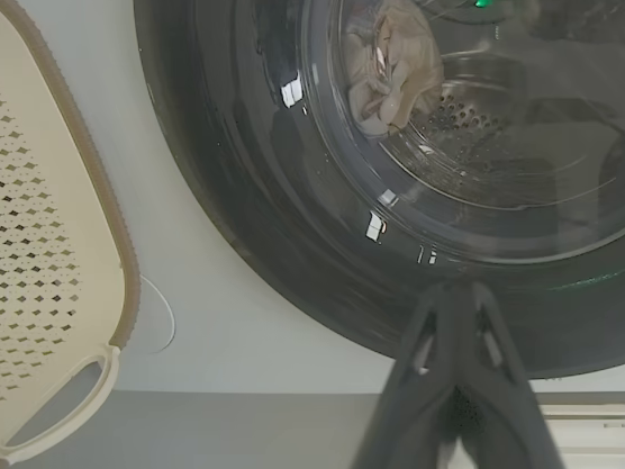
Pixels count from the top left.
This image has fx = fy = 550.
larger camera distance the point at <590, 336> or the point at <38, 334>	The point at <38, 334>
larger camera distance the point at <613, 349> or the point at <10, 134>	The point at <10, 134>
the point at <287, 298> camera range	474 millimetres
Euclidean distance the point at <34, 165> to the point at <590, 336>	471 millimetres
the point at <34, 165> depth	517 millimetres
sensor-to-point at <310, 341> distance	529 millimetres
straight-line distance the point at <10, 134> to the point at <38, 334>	162 millimetres
